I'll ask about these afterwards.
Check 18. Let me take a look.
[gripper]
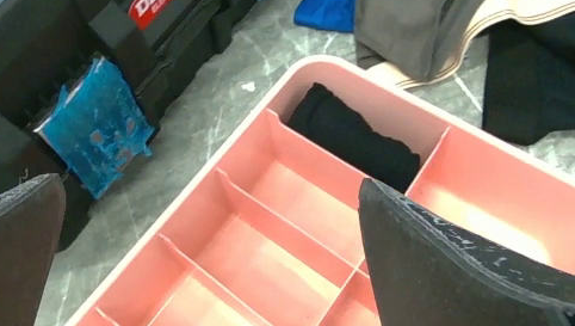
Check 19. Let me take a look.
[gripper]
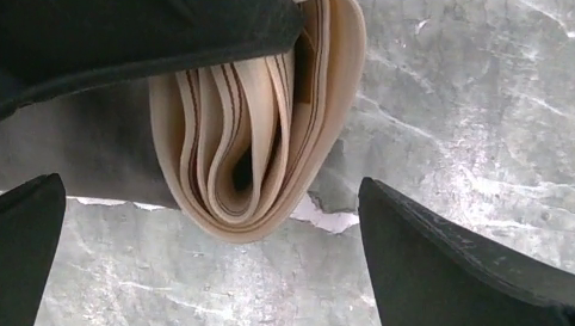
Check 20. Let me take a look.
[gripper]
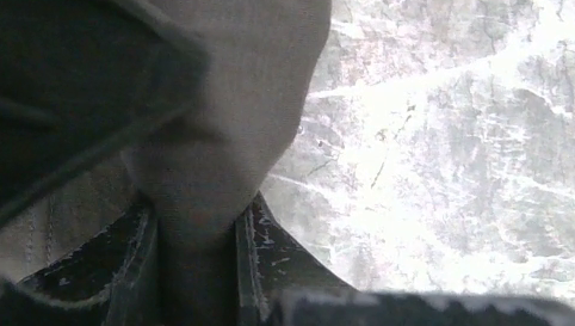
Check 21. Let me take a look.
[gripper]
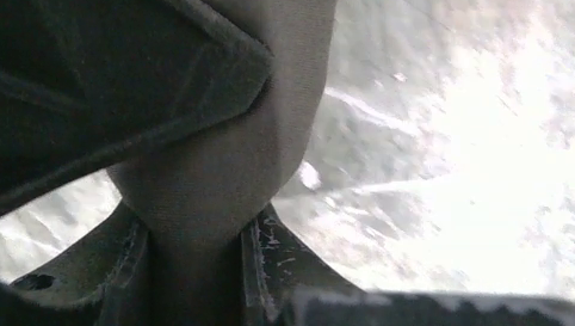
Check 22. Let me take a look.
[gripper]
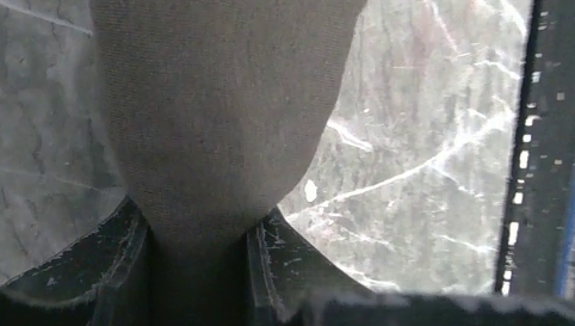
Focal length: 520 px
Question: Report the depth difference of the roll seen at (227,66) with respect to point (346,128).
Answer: -10.3 cm

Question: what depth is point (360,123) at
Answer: 20.1 cm

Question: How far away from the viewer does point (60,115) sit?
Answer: 12.9 cm

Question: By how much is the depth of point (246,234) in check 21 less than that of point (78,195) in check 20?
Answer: 5.0 cm

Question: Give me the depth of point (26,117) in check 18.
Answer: 28.8 cm

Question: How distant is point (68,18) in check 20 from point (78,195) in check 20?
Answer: 9.2 cm

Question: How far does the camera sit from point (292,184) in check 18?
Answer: 43.6 cm

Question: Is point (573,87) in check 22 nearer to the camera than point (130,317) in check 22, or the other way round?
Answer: point (130,317) in check 22

